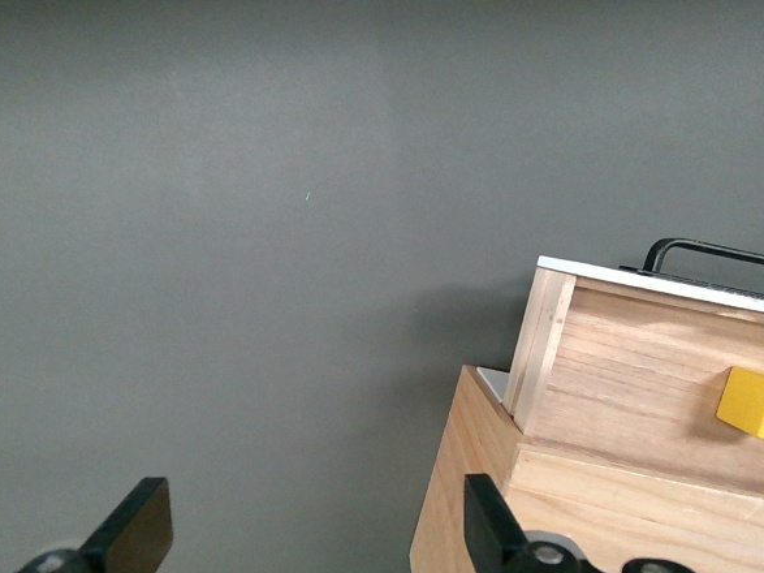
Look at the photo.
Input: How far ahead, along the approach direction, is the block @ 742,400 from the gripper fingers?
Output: 271 millimeters.
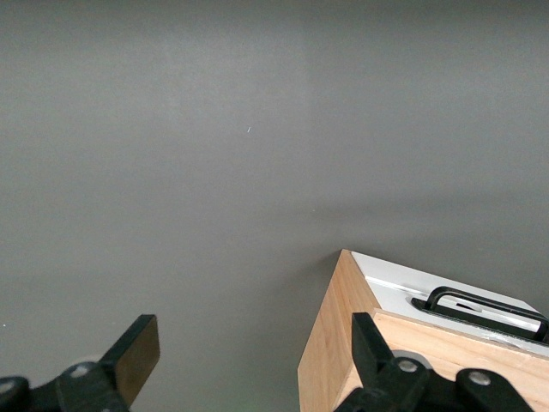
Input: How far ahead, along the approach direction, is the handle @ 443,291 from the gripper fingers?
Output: 250 millimeters.
